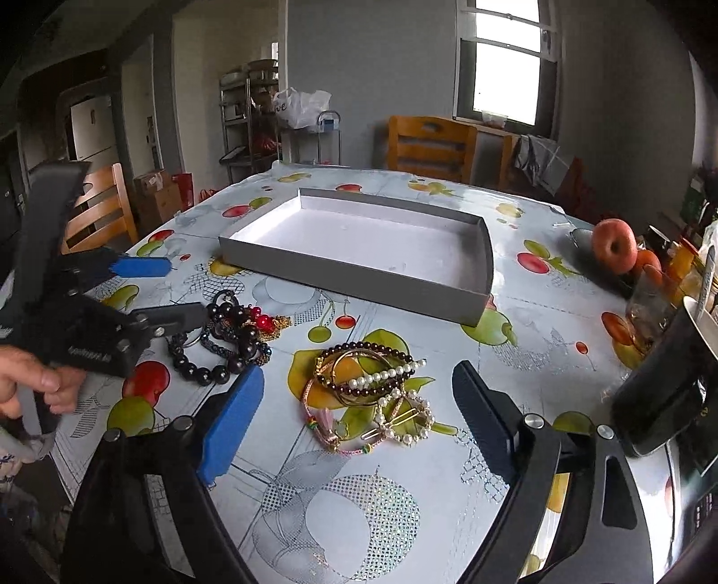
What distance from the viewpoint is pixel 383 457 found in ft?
0.488

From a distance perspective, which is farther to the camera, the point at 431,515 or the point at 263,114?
the point at 263,114

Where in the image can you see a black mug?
(664,382)

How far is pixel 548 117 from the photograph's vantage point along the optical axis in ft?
3.022

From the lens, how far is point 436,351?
0.712 ft

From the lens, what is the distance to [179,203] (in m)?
1.799

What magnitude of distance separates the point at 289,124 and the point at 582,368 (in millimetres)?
1394

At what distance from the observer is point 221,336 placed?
223mm

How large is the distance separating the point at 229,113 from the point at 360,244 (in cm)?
264.5

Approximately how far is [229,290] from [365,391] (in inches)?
7.04

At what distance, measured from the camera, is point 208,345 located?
0.211 metres

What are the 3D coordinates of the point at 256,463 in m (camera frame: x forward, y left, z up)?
(0.141, 0.061, -0.105)

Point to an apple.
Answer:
[614,245]

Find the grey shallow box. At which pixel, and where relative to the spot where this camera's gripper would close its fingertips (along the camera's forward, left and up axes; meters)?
(359, 279), offset (0.123, -0.003, 0.051)

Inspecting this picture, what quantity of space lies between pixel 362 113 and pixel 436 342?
54.64 inches

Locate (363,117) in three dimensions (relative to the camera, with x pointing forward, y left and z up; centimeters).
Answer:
(122.6, -4.2, 91.7)

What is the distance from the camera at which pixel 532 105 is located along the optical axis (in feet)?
3.069

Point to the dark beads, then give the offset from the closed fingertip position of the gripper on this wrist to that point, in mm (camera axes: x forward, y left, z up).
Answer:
(229,337), offset (84, 106, 1)

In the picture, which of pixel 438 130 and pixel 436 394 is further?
pixel 438 130

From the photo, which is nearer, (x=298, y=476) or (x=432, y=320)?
(x=298, y=476)

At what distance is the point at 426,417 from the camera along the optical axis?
0.165 meters
